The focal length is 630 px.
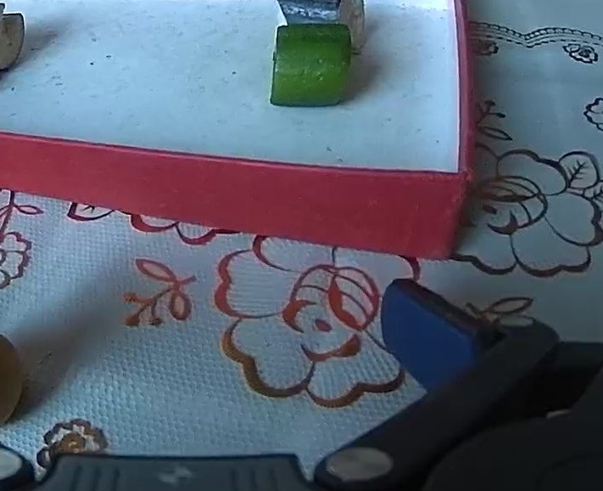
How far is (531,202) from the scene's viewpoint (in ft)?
0.689

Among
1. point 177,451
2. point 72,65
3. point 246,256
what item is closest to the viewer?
point 177,451

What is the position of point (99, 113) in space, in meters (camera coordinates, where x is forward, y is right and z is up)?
(0.252, -0.084, 0.055)

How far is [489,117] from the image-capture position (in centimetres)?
24.7

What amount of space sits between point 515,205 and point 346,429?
0.327 feet

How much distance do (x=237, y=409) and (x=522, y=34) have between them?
0.239 m

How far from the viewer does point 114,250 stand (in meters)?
0.199

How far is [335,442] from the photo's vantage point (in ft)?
0.502

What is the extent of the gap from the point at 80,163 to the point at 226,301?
0.064 metres

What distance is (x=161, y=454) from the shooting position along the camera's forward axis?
150mm

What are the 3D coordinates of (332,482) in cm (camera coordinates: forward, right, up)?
(6.2, 0.4, -2.4)

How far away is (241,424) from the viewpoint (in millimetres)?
157

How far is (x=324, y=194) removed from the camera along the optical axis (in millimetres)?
179

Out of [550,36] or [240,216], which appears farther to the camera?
[550,36]

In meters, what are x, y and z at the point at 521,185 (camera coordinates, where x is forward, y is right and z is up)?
(0.217, 0.079, 0.018)

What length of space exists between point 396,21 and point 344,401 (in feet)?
0.685

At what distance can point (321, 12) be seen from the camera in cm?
25.4

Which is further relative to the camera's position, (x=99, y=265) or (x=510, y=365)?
(x=99, y=265)

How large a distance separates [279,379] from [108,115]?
0.143 metres

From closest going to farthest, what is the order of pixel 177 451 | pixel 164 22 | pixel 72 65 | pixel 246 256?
pixel 177 451 → pixel 246 256 → pixel 72 65 → pixel 164 22

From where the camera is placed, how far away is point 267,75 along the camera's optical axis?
0.268 meters

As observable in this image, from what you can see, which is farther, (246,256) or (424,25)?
(424,25)

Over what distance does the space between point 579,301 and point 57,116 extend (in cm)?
21.5
